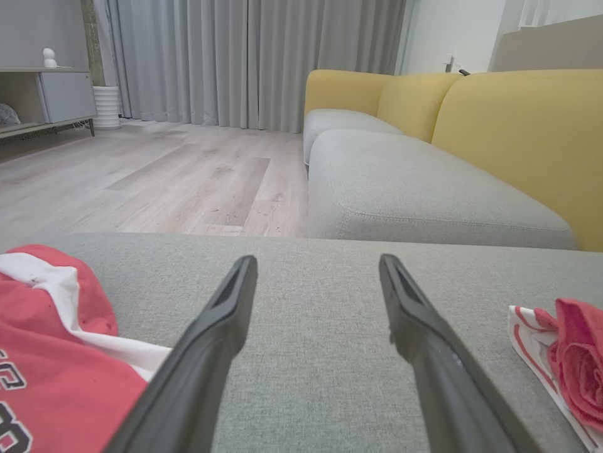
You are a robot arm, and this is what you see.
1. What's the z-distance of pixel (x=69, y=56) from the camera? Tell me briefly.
That's 259.3 centimeters.
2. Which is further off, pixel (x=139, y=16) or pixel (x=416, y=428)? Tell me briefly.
That's pixel (x=139, y=16).
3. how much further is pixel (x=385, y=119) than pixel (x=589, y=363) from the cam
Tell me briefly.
216.1 centimeters.
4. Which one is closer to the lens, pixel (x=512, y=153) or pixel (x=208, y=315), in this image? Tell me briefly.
pixel (x=208, y=315)
